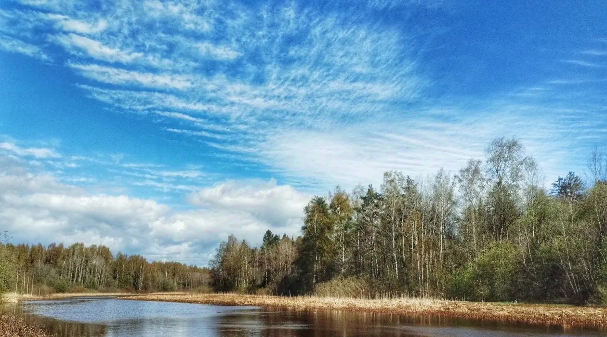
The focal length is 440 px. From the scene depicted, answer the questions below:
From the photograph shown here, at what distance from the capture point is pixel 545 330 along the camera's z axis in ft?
82.0

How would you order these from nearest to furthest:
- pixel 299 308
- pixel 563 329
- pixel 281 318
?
pixel 563 329 < pixel 281 318 < pixel 299 308

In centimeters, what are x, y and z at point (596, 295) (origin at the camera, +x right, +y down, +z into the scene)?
(2381, 1031, 3547)

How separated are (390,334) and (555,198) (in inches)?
1404

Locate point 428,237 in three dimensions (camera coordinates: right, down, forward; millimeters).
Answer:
(16406, 9041, 57219)

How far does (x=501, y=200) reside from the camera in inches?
2096

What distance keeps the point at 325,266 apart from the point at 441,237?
20291 millimetres

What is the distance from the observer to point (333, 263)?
220 feet

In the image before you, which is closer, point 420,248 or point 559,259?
point 559,259

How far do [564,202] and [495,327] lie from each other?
28466mm

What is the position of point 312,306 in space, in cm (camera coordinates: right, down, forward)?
(105, 1543, 4881)

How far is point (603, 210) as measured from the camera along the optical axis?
129 ft

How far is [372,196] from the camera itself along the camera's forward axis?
65.4 meters

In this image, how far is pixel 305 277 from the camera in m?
70.9

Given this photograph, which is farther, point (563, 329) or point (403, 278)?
point (403, 278)

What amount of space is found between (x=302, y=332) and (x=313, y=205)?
47.3m

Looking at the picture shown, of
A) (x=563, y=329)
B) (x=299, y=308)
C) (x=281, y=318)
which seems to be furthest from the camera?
(x=299, y=308)

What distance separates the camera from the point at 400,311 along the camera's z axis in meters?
40.0

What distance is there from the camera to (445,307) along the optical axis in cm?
3869

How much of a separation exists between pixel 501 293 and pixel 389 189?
69.5 ft

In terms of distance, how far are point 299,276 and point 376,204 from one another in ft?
62.3

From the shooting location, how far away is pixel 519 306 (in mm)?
36406
